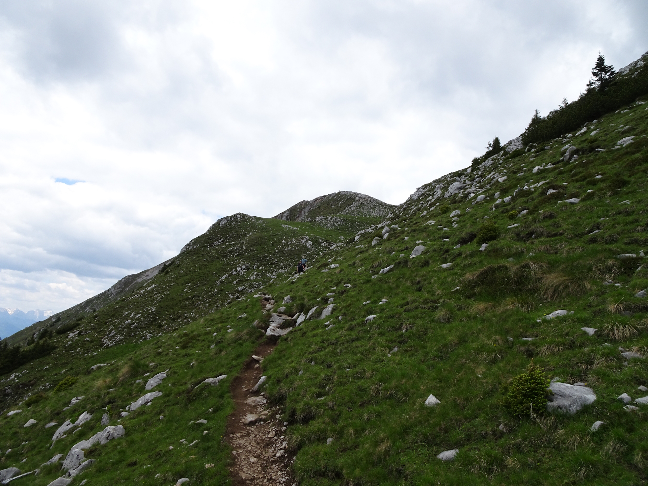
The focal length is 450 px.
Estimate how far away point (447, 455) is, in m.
3.965
